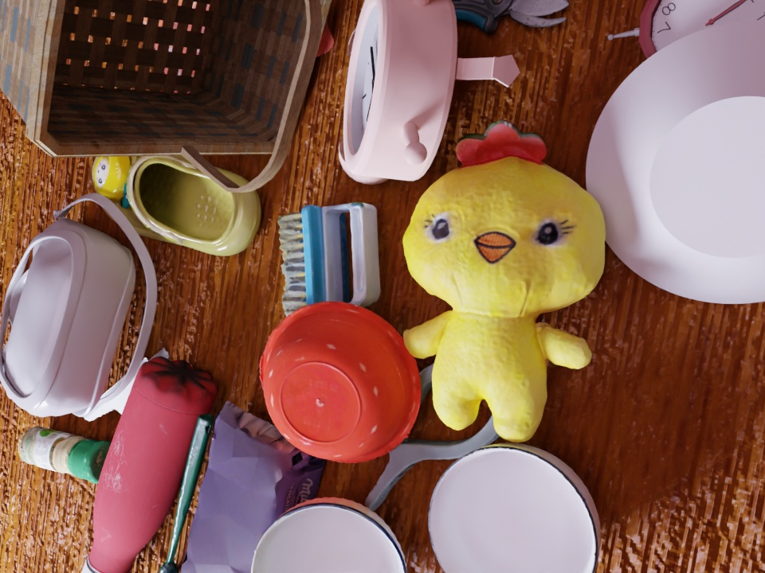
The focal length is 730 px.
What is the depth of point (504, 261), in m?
0.452
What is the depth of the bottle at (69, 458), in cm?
73.7
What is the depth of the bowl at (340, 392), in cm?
54.2
